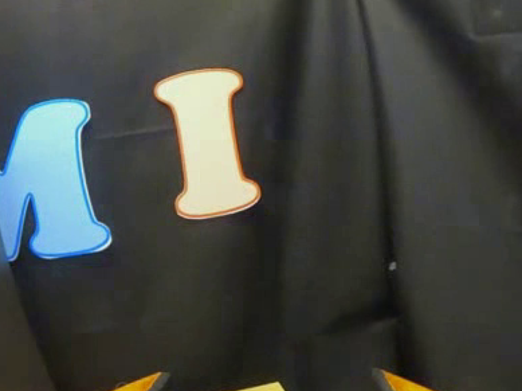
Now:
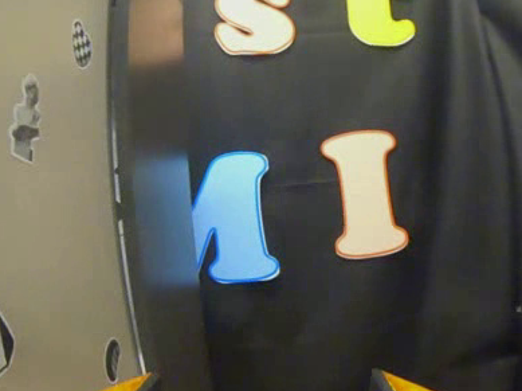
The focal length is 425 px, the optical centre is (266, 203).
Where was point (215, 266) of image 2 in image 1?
[36, 239]
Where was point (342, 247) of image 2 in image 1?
[183, 206]
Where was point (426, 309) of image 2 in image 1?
[286, 272]
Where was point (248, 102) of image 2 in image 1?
[69, 42]
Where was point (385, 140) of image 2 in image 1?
[231, 80]
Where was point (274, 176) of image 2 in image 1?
[98, 126]
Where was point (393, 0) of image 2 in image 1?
out of view
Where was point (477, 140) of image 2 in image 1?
[337, 81]
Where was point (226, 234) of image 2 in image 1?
[44, 199]
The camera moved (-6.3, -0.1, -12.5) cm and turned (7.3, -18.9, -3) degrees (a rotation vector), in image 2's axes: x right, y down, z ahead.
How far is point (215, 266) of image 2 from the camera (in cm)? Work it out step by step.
Match in image 1: (36, 239)
Lens distortion: too large to triangulate
Estimated depth ≈ 87.0 cm
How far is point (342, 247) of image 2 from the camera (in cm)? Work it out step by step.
Match in image 1: (183, 206)
Lens distortion: too large to triangulate
Estimated depth ≈ 91.4 cm
